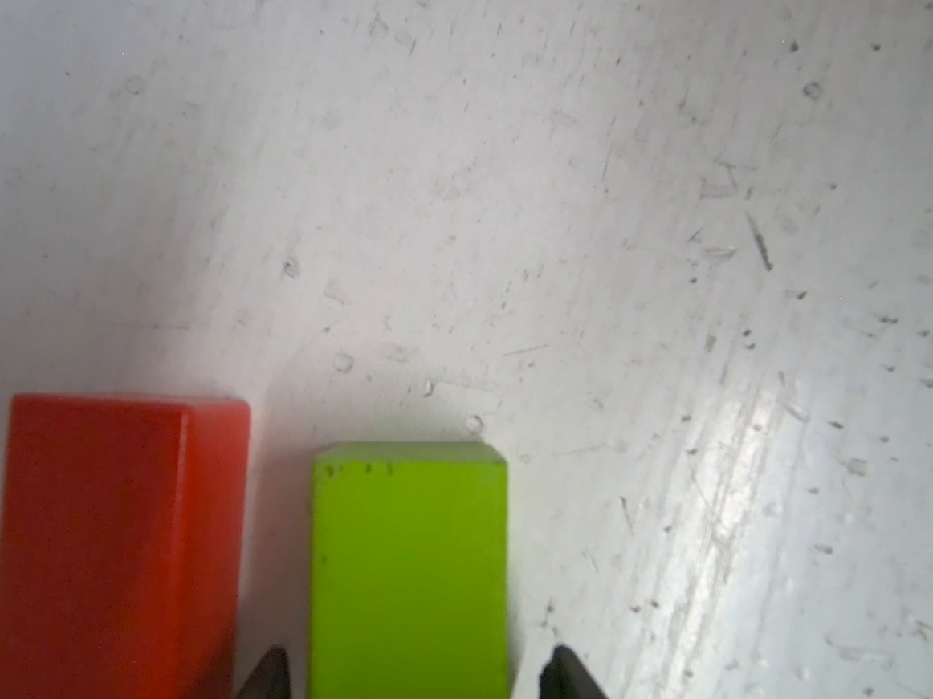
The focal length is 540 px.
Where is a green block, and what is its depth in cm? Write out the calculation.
Location: (410, 636)
Edge pixels: (310, 648), (506, 651)
Span in the image = √((506 − 310)² + (651 − 648)²) = 196 px
Real span ≈ 2.9 cm
Depth = focal length × real span / span in the image = 540 × 2.9 / 196 = 8.0 cm
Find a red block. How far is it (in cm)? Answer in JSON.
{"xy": [126, 472], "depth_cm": 8.2}
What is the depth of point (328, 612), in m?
0.079
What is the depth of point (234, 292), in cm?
11.3
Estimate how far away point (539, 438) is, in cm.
10.9
